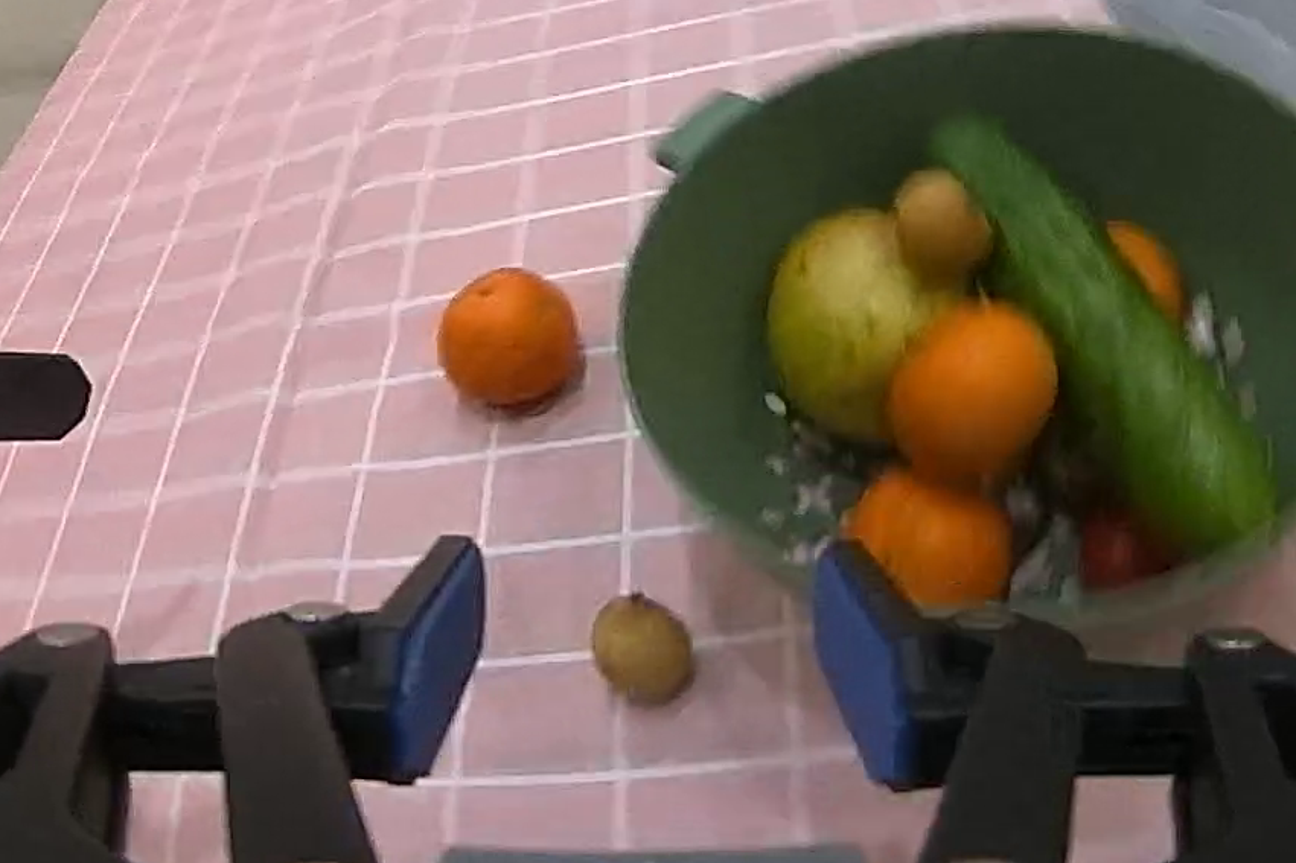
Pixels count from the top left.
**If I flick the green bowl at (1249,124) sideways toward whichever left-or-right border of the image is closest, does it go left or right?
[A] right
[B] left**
A

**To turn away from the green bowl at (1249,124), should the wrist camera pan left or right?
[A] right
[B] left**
B

